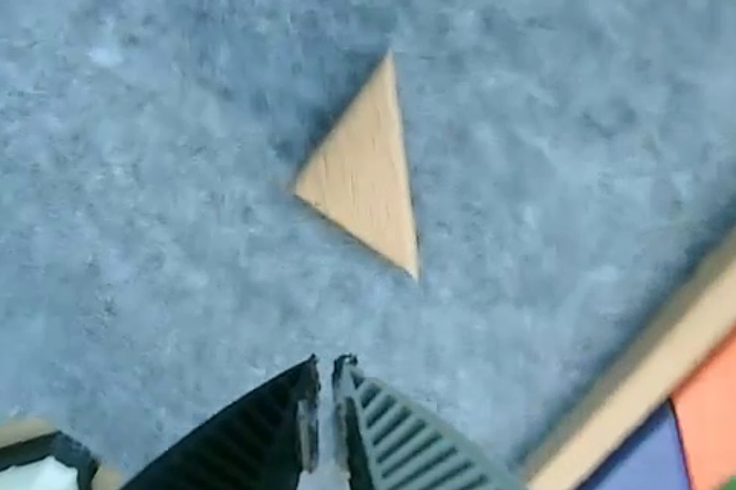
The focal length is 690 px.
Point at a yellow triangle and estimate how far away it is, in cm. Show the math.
Location: (355, 180)
Endpoints: (296, 179), (407, 164)
Apparent span = sqrt((407 - 296)^2 + (179 - 164)^2) = 112 px
Real span: about 2.3 cm
Distance = focal length * real span / apparent span = 690 * 2.3 / 112 = 14.2 cm
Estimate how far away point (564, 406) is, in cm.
17.9
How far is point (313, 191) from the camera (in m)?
0.147
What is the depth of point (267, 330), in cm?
17.6
